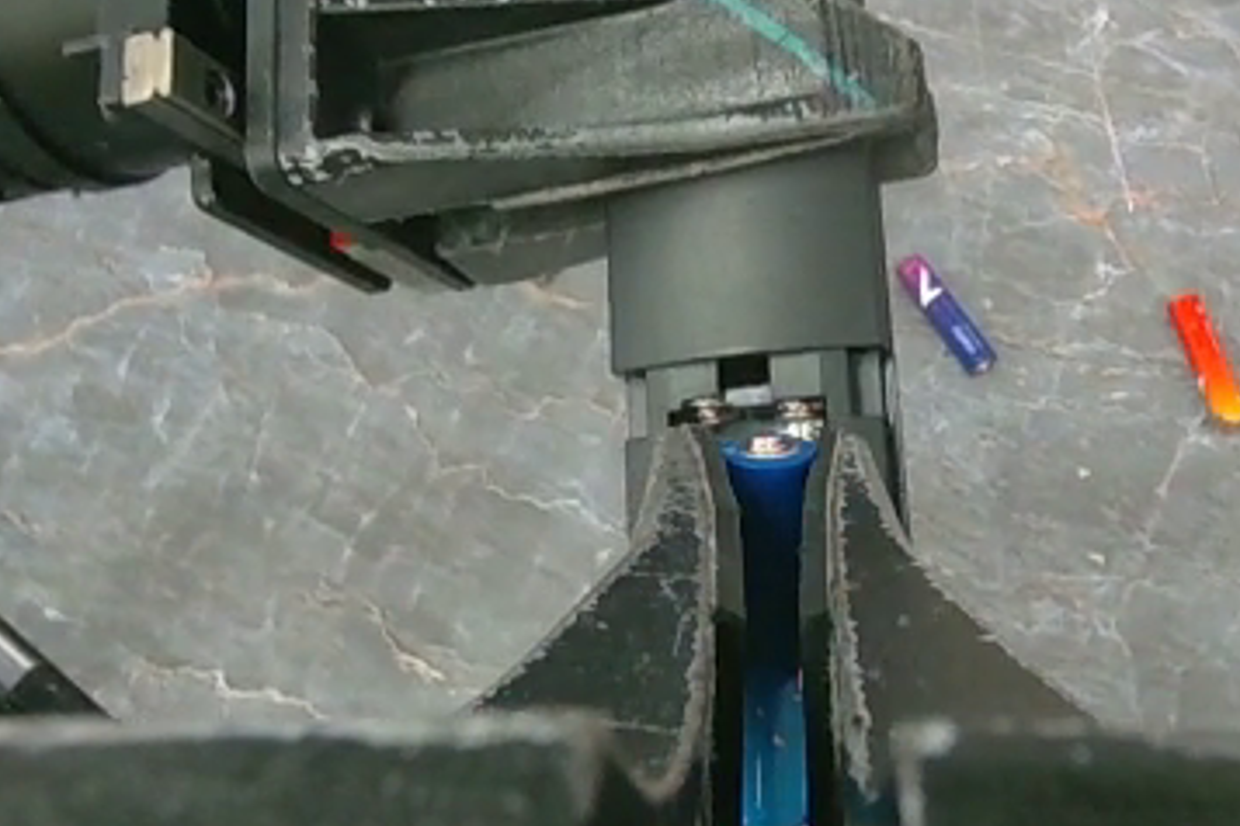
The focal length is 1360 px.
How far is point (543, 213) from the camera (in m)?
0.205
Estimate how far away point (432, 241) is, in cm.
21.0
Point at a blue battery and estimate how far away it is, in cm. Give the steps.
Location: (915, 268)
Edges: (903, 261), (989, 371)
Apparent span = sqrt((989 - 903)^2 + (371 - 261)^2) = 140 px
Real span: about 4.5 cm
Depth = focal length * real span / apparent span = 1360 * 4.5 / 140 = 43.7 cm
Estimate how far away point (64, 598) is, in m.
0.420
